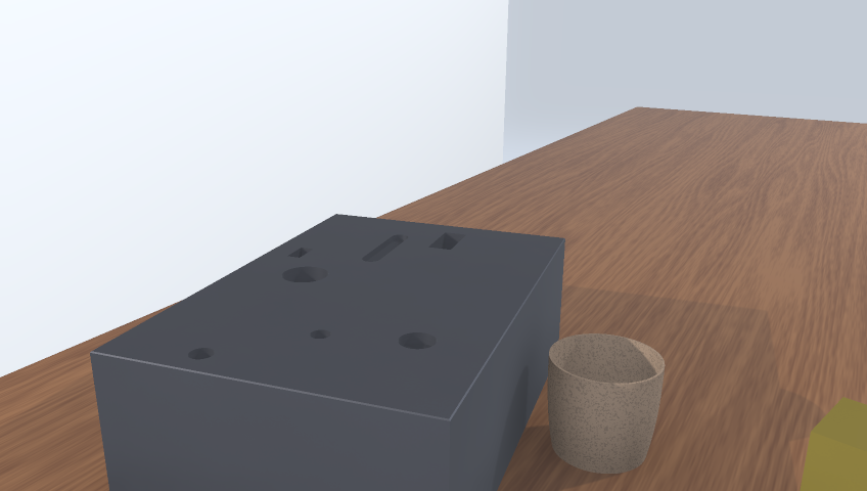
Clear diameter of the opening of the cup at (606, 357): 2.0 inches
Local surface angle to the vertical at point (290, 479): 0°
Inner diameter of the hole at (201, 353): 0.4 inches
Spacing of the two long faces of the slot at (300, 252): 0.3 inches
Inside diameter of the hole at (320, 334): 0.3 inches
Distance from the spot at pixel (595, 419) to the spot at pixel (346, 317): 4.7 inches
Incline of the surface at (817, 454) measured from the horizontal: 90°
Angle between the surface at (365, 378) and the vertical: 90°
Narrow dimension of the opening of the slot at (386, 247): 0.4 inches
